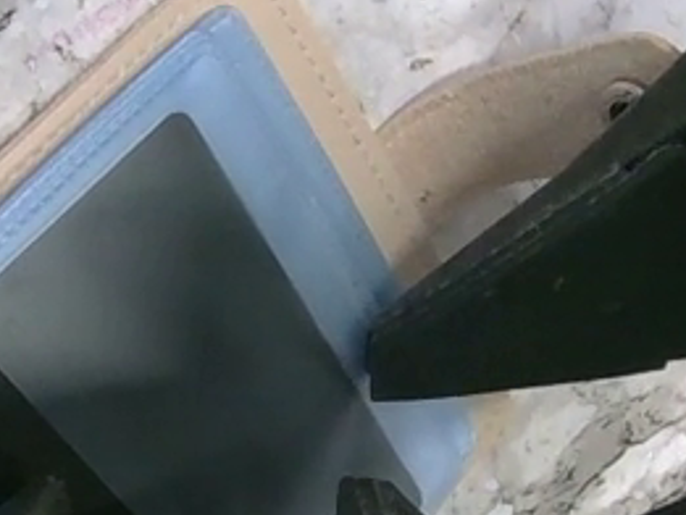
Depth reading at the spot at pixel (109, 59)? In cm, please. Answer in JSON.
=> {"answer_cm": 15.3}
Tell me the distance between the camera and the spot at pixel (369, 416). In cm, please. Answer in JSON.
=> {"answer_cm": 19.0}
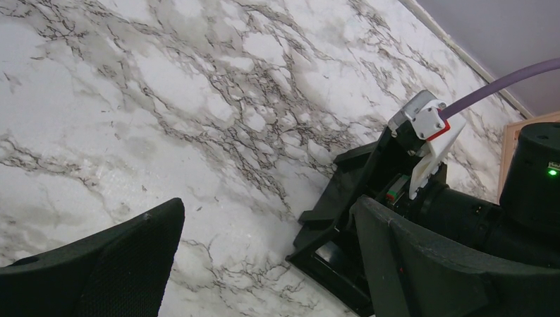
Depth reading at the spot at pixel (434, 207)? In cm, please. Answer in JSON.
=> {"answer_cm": 25.7}
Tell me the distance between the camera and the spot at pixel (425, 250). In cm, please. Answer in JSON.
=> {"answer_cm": 8.1}
